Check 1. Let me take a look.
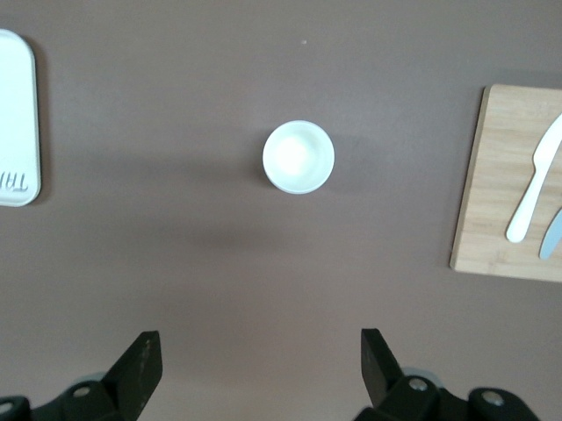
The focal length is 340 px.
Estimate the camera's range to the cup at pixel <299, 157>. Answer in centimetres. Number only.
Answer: 39.1
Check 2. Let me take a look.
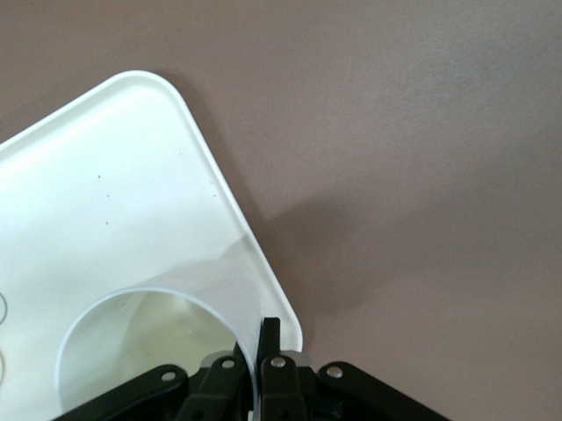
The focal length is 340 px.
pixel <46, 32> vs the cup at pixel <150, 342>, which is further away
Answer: pixel <46, 32>
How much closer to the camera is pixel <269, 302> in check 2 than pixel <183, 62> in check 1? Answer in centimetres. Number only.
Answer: 19.5
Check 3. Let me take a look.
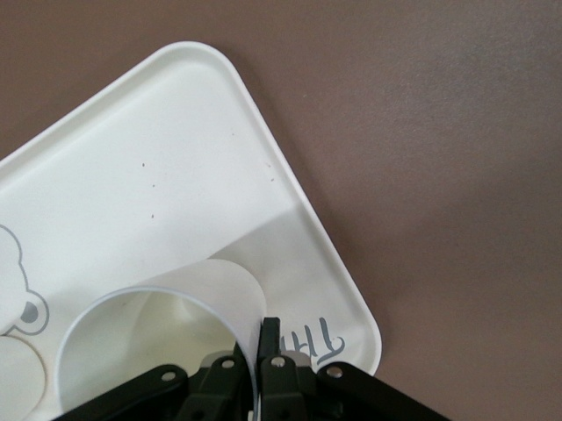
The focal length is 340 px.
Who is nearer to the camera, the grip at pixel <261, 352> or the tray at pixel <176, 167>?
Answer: grip
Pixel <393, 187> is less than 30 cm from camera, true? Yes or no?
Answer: Yes
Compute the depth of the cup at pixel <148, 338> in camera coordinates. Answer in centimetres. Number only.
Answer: 17.2
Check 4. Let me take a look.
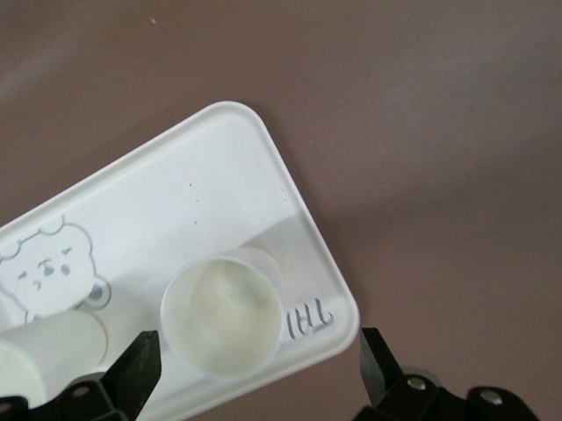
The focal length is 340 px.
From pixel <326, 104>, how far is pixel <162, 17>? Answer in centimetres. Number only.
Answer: 15.2
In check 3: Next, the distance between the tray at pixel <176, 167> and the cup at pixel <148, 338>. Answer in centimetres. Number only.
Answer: 9.6
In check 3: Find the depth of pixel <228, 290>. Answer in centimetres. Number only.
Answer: 14.5
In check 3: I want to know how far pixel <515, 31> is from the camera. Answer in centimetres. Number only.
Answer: 17.3
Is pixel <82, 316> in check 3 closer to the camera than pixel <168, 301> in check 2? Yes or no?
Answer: Yes
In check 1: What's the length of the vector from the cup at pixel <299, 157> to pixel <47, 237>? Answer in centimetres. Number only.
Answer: 37.2
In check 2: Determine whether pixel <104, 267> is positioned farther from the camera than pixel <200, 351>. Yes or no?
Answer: Yes
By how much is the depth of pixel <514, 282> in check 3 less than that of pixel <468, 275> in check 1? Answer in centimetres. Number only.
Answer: 27.5
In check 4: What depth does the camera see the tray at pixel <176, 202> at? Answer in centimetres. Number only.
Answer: 28.5
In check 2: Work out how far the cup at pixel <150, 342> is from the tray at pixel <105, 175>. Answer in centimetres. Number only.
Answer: 11.5
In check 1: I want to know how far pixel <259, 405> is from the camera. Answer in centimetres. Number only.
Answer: 51.2
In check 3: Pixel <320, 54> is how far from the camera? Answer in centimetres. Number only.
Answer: 18.7
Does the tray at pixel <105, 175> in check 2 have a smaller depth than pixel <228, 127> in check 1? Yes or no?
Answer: Yes
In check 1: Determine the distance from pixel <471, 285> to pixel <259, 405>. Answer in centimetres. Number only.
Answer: 35.5
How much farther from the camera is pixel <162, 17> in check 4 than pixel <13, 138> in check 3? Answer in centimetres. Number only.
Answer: 5.7
